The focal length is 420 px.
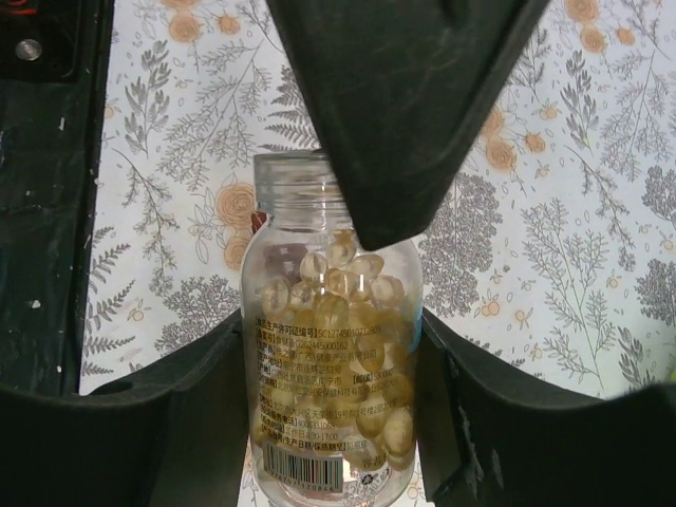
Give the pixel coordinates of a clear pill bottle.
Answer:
(331, 380)

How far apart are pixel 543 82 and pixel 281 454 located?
1.409ft

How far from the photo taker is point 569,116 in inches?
15.68

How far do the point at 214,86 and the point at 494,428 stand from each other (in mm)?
370

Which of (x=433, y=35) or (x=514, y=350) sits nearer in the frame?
(x=433, y=35)

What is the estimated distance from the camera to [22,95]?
341 mm

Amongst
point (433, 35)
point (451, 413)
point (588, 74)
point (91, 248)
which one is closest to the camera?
point (433, 35)

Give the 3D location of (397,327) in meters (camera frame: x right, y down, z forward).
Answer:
(0.015, 0.017, 0.103)

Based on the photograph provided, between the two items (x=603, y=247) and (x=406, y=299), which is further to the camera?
(x=603, y=247)

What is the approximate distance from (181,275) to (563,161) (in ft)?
1.168

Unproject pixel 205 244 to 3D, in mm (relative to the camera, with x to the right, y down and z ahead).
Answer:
(-106, -11, 331)

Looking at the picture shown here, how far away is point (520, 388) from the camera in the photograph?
0.243 feet

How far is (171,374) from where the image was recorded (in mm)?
84

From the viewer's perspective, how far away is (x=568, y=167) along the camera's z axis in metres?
0.386

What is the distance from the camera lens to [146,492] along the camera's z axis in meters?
0.065

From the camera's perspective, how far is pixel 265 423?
10.6 cm

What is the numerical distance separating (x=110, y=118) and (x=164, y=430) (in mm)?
353

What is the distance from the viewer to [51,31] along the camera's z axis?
351mm
